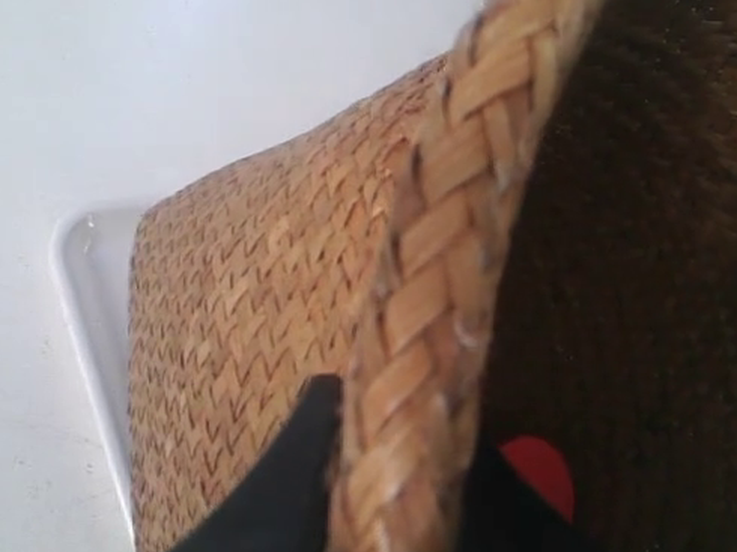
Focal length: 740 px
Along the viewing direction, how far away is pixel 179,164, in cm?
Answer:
43.6 centimeters
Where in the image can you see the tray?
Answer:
81,294
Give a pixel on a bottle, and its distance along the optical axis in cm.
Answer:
I don't see the bottle anywhere in the frame.
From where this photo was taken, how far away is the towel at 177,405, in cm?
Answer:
No towel in view, so I can't say.
